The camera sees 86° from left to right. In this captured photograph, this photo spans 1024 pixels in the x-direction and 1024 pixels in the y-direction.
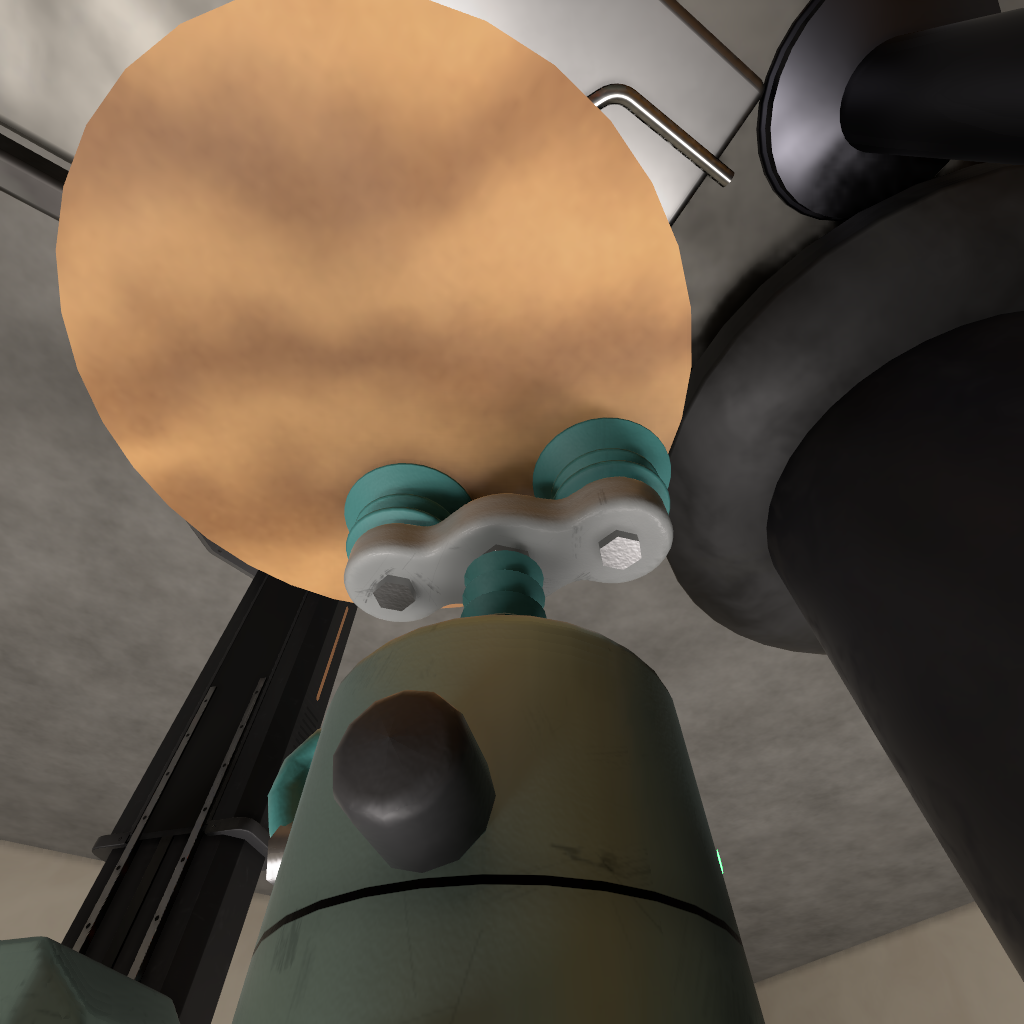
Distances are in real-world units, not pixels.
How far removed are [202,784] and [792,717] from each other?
206.1cm

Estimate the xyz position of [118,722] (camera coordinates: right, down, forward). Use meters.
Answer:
(-1.504, 0.804, 2.090)

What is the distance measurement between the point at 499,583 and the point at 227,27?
0.099 meters

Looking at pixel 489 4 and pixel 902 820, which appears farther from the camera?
pixel 902 820

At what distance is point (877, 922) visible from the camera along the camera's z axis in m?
3.317

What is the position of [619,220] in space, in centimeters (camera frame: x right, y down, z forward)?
(1.9, -5.3, 9.9)

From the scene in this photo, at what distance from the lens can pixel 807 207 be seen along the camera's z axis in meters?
0.364

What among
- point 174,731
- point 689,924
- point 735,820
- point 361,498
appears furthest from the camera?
point 735,820

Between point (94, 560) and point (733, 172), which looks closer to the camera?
point (733, 172)

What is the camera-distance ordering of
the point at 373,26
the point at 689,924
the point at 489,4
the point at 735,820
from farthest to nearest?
the point at 735,820
the point at 489,4
the point at 373,26
the point at 689,924

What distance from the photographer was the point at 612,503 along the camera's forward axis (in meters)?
0.105

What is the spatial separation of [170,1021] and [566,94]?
29.47 inches

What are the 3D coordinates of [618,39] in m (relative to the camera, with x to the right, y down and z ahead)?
(0.061, -0.272, 0.315)

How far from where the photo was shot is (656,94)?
330 mm

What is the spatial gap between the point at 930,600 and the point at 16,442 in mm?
1864

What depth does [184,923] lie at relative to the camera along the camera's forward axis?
2.011 ft

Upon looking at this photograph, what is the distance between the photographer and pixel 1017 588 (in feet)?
0.788

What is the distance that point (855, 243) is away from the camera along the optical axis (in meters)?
0.343

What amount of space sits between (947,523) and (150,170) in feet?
1.131

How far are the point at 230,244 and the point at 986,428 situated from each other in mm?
355

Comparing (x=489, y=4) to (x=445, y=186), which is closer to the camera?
(x=445, y=186)

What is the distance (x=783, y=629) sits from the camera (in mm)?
514

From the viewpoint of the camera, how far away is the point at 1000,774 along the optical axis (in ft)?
0.752
